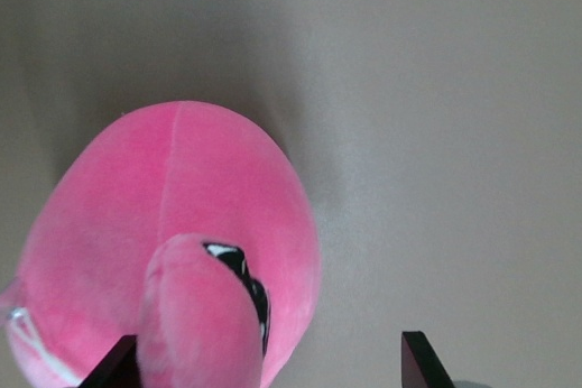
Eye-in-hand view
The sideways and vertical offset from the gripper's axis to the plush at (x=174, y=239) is 3.4 cm left and 4.1 cm up.
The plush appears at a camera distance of 15.2 cm.
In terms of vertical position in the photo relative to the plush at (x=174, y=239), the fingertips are further down.
